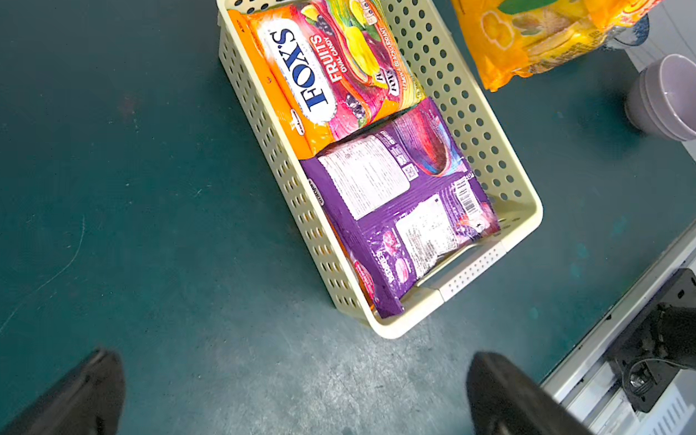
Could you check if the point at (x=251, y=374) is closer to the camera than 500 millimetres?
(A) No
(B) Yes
B

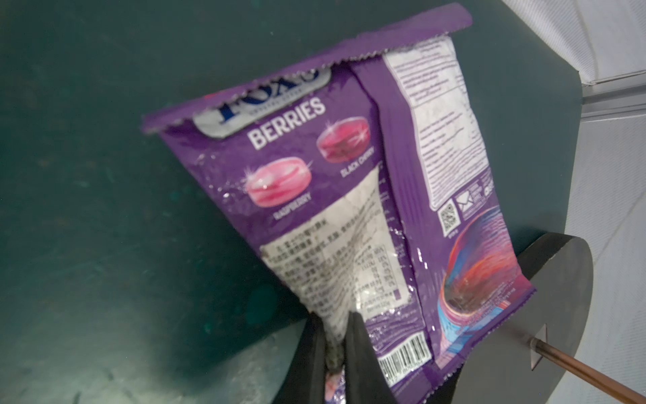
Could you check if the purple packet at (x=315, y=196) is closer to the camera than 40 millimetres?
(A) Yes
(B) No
B

